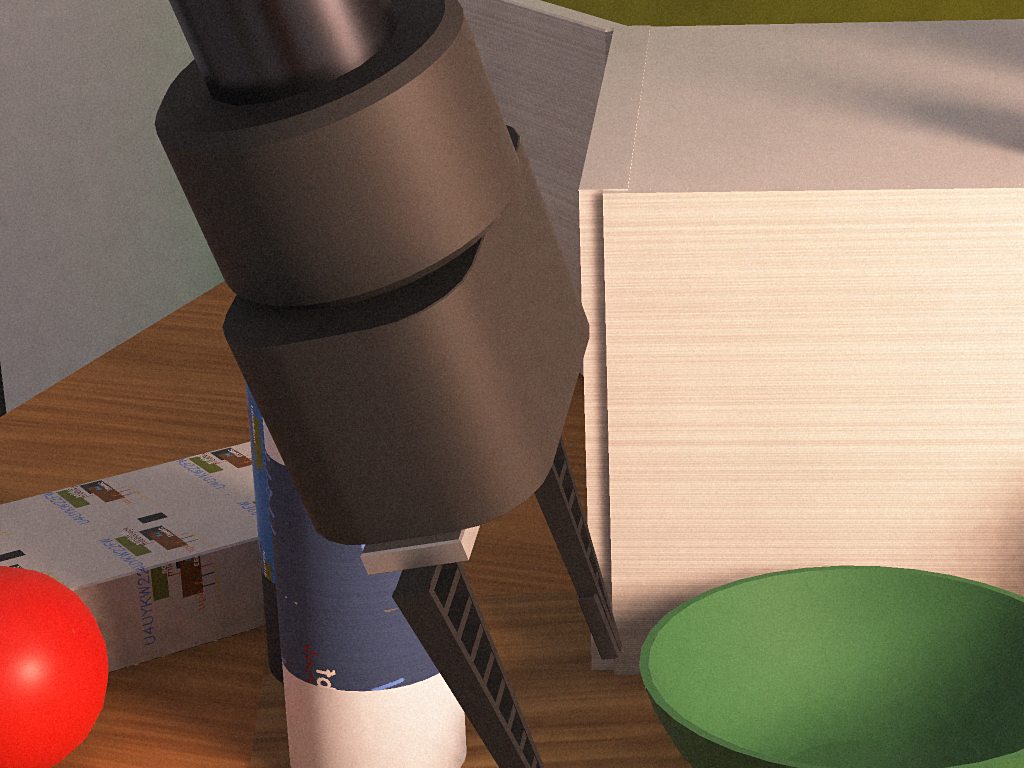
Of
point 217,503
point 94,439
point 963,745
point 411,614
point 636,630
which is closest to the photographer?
point 411,614

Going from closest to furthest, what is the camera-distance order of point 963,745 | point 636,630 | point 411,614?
point 411,614, point 963,745, point 636,630

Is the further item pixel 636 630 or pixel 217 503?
pixel 217 503

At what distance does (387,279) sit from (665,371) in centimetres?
31.8

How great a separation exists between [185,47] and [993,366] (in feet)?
8.515

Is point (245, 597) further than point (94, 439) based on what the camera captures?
No

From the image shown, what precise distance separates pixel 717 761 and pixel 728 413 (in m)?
0.147

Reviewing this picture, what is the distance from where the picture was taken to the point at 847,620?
2.503 feet

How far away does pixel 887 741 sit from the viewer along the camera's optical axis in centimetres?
73.9

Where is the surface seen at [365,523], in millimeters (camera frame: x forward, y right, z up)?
(476, -32, -30)

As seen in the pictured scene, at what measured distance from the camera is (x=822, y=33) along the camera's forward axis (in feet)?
3.237

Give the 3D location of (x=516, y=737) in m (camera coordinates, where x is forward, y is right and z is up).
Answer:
(0.510, 0.001, -0.082)

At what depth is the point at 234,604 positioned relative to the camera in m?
0.840

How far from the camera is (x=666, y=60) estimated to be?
943 mm

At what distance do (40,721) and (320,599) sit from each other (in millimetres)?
102

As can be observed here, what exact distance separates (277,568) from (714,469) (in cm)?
15.9

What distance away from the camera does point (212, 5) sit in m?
0.437

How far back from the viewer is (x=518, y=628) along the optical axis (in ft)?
2.754

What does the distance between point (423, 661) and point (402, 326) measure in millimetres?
286

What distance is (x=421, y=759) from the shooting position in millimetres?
724

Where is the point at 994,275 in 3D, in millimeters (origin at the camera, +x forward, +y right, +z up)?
(739, 161, 36)

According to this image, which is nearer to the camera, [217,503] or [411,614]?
[411,614]

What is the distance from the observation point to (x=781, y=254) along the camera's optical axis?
29.23 inches
